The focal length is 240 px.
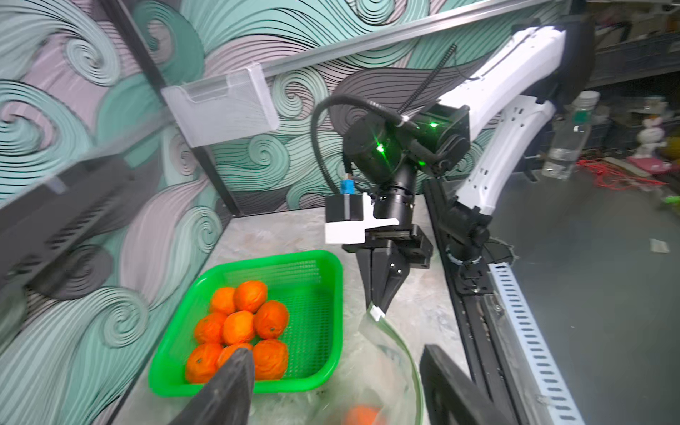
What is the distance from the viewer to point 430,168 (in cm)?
32.3

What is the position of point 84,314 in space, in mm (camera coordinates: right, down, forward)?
(-536, 200, 488)

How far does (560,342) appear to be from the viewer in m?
0.417

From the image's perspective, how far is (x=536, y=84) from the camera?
38.8cm

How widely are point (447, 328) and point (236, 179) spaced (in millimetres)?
795

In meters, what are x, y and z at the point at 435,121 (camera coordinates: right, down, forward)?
(0.119, -0.107, 0.305)

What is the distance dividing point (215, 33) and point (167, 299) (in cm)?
68.9

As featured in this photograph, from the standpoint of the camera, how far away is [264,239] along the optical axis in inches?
31.15

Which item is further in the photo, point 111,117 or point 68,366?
point 111,117

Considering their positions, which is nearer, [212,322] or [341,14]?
[212,322]

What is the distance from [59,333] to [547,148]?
1207 millimetres

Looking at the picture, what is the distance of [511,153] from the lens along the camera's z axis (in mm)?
427

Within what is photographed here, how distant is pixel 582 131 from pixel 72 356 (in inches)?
48.96

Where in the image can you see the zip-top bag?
(383, 355)

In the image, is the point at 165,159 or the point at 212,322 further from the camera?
the point at 165,159

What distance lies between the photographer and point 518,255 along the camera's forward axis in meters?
0.550

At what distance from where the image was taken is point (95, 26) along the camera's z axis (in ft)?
1.857

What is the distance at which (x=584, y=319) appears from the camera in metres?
0.434
